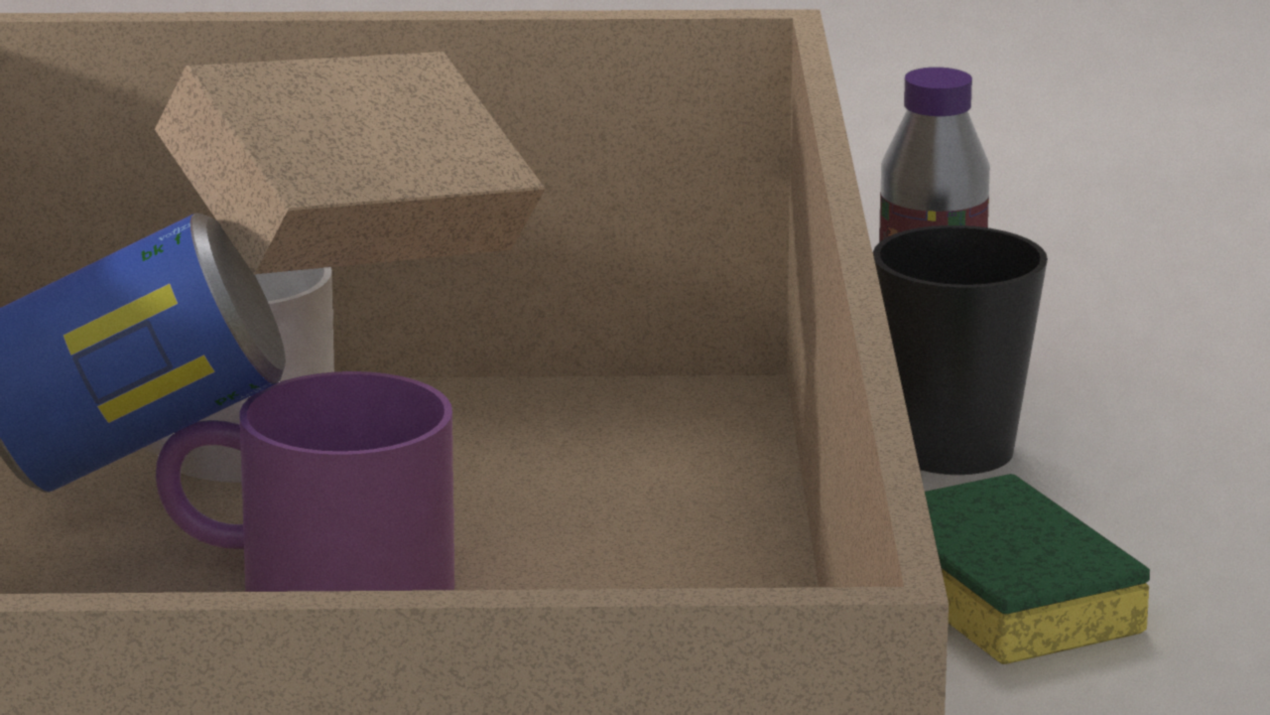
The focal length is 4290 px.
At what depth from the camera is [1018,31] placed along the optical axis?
2.393m

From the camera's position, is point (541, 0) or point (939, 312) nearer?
point (939, 312)

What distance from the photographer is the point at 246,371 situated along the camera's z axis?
1.664 m

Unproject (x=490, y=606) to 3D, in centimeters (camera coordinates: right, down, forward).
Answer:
(-4.4, 7.6, 131.0)

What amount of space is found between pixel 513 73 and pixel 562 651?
588 mm

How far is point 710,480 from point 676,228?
135 mm

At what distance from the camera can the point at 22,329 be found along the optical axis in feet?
5.472

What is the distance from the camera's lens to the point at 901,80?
2312mm

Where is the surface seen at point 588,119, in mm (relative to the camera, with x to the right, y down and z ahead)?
(-20, -104, 1871)

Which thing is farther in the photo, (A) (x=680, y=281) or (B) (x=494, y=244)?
(A) (x=680, y=281)

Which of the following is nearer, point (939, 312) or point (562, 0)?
point (939, 312)

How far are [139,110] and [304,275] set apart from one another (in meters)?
0.106

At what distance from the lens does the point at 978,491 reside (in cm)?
174.0

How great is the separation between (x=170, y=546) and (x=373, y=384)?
111 mm

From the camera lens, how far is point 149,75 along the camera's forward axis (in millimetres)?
1859

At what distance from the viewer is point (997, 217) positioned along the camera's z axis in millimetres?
2116

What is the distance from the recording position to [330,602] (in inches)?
51.68
